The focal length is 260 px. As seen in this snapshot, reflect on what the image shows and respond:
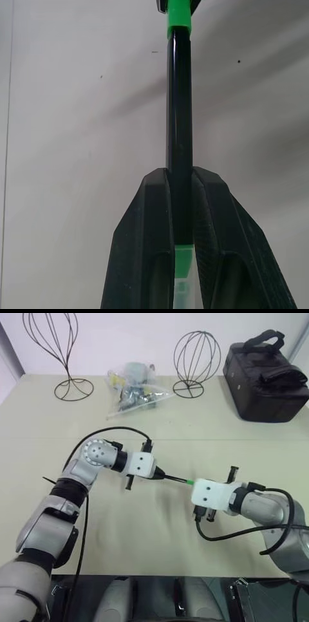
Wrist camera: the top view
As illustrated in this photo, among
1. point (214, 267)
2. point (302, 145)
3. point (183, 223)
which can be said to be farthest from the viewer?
point (302, 145)

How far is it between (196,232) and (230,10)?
0.161m

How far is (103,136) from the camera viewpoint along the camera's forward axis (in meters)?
0.196

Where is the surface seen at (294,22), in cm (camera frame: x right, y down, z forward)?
(8.4, -8.0, 15.1)

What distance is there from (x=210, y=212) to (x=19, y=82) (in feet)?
1.002

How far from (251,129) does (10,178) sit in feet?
0.715

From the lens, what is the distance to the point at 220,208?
2.69 inches

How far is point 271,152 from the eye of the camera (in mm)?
131

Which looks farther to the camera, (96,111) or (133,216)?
(96,111)

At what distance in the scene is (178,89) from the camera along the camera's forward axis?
0.100 m

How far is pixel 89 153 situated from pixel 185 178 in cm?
12.3

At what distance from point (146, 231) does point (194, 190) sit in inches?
1.11

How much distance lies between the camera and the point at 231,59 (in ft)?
0.527

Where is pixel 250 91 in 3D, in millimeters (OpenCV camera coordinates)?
(56, -37, 148)

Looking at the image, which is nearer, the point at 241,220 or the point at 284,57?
the point at 241,220

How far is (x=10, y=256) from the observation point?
0.670 ft

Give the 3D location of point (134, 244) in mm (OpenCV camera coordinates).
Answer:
(-5, 22, 62)

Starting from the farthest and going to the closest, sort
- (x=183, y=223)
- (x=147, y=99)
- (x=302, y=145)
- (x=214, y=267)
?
(x=147, y=99)
(x=302, y=145)
(x=183, y=223)
(x=214, y=267)

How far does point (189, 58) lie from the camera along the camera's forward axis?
106 mm

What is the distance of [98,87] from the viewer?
219mm

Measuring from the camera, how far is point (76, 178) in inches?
7.72

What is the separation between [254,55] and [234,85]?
0.076 ft

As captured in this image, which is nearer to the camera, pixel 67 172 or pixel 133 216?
pixel 133 216
